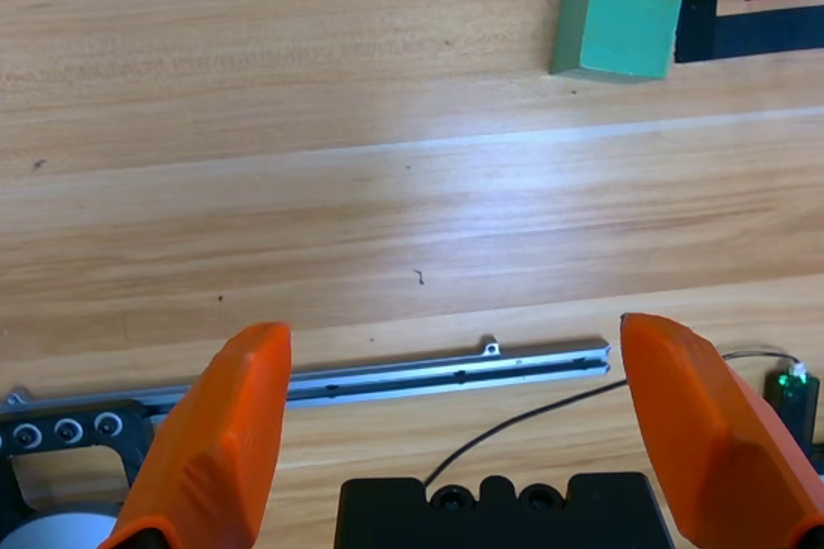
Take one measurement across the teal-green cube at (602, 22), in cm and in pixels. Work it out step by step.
Actual span ≈ 5.3 cm
Edges: (559, 16), (674, 33)
Apparent span = sqrt((674 - 559)^2 + (33 - 16)^2) = 116 px
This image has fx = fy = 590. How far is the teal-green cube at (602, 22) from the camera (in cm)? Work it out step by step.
Depth = focal length * actual span / apparent span = 590 * 5.3 / 116 = 27.0 cm
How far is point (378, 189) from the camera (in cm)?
29.8
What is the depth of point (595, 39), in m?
0.247
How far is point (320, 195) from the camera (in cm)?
29.7
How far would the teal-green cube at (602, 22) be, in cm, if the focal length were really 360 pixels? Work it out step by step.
Depth = focal length * actual span / apparent span = 360 * 5.3 / 116 = 16.4 cm
